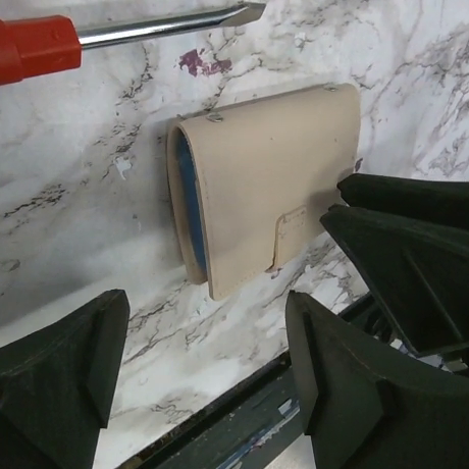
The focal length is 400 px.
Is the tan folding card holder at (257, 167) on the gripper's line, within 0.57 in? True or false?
False.
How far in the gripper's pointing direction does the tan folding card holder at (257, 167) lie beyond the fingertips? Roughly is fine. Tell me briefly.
2 in along the approach axis.
